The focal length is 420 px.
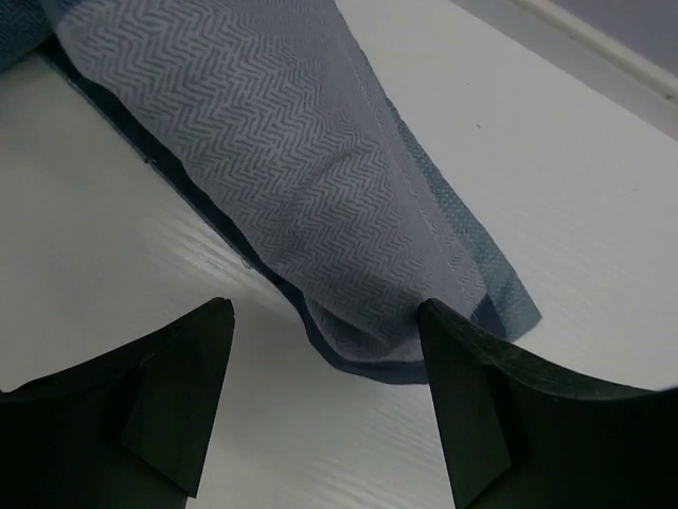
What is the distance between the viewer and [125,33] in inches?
4.32

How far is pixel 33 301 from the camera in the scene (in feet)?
0.622

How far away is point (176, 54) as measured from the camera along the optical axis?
11.3 cm

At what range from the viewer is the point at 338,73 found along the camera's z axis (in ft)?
0.462

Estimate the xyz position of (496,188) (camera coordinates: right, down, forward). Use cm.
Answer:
(8.1, -3.8, 21.6)

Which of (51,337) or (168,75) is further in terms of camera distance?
(51,337)

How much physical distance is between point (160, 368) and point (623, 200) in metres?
0.243

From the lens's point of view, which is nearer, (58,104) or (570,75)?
(58,104)

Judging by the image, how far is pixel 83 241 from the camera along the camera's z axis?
0.637ft

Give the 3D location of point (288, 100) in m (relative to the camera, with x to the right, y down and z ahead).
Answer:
(-0.016, -0.048, 0.124)

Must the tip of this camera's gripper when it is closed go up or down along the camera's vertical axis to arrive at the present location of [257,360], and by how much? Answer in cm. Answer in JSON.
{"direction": "down", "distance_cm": 3.1}

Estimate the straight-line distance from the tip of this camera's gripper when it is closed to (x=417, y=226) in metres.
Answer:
0.044

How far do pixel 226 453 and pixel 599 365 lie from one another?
192mm

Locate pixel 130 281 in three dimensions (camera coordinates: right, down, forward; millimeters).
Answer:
(-100, 10, 195)

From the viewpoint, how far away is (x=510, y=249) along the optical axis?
0.701 ft

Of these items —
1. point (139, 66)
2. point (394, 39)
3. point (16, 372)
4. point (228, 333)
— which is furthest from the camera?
point (394, 39)

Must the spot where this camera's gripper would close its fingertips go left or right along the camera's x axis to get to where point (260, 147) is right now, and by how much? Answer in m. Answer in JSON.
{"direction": "left", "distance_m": 0.019}

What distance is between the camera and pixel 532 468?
66 mm

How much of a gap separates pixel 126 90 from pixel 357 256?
0.084m

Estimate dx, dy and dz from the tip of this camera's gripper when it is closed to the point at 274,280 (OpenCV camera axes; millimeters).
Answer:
(-27, -7, 50)

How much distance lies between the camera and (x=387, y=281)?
0.144 metres

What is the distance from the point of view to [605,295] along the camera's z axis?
0.217 m

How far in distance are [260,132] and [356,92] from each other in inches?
1.70

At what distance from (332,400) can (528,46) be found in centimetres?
21.8

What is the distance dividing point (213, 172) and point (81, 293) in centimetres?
11.4

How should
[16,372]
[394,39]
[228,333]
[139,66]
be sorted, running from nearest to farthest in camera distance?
[139,66], [228,333], [16,372], [394,39]

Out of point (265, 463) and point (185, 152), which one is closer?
point (185, 152)
